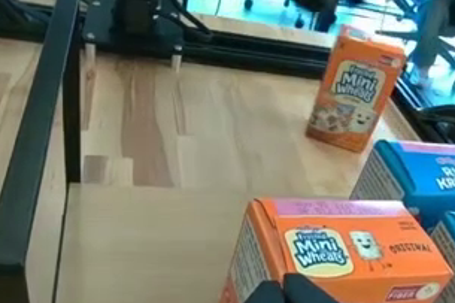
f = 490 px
Estimate the physical length of the orange box seen at (367,60) from the picture. Report lengths in inches. Number only. 4.9
Tell me the width of the orange box seen at (367,60) in the real world. Report lengths in inches. Number only. 2.9
